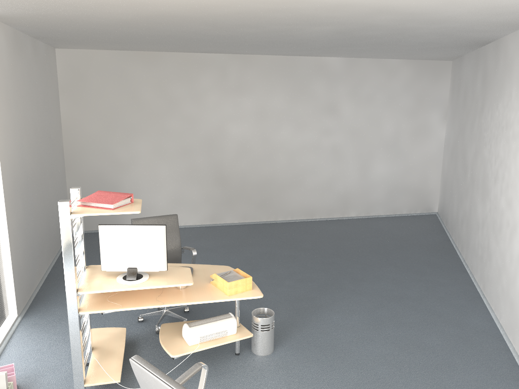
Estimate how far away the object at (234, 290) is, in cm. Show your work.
Opposite edges: (211, 283), (252, 288)
Physical span ≈ 34.8 cm
Span in pixels = sqrt((252 - 211)^2 + (288 - 283)^2) = 41 px
Focal length ≈ 450 px
Distance = focal length * physical span / span in pixels = 450 * 34.8 / 41 = 382.0 cm
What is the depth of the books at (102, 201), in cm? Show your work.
Opposite edges: (82, 198), (132, 202)
Physical span ≈ 38.2 cm
Span in pixels = sqrt((132 - 82)^2 + (202 - 198)^2) = 50 px
Distance = focal length * physical span / span in pixels = 450 * 38.2 / 50 = 343.8 cm
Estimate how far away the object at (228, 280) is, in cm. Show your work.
Opposite edges: (215, 282), (250, 275)
Physical span ≈ 29.6 cm
Span in pixels = sqrt((250 - 215)^2 + (282 - 275)^2) = 36 px
Distance = focal length * physical span / span in pixels = 450 * 29.6 / 36 = 370.0 cm
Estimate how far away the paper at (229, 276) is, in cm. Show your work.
Opposite edges: (217, 274), (244, 278)
Physical span ≈ 22.8 cm
Span in pixels = sqrt((244 - 217)^2 + (278 - 274)^2) = 27 px
Distance = focal length * physical span / span in pixels = 450 * 22.8 / 27 = 380.0 cm
